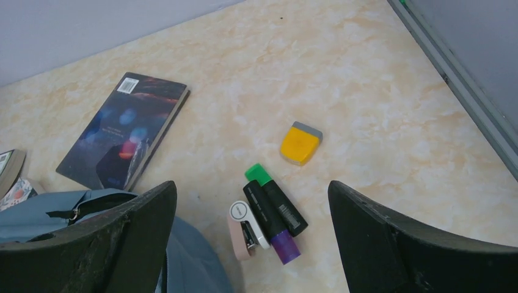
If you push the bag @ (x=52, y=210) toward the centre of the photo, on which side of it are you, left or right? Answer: Left
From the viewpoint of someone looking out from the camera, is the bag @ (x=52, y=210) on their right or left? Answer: Left
